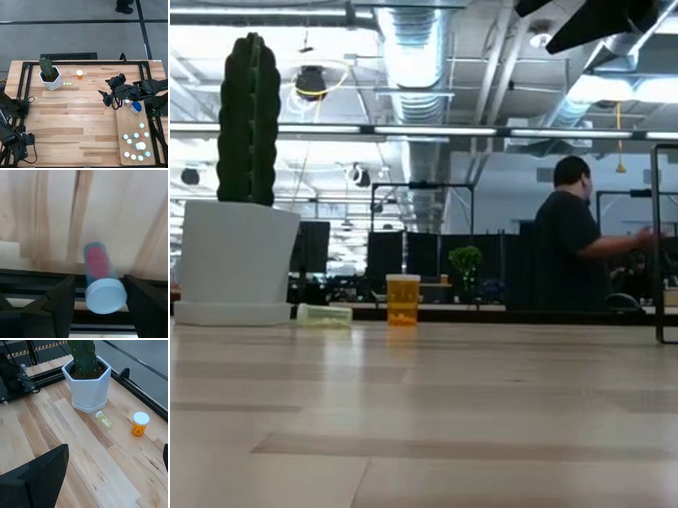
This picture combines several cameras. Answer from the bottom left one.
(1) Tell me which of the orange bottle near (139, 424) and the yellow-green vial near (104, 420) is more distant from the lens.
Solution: yellow-green vial
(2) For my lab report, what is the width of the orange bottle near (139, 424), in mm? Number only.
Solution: 39
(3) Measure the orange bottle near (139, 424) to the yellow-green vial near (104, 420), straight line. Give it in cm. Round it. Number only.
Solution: 13
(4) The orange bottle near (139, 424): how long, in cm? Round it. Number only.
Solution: 7
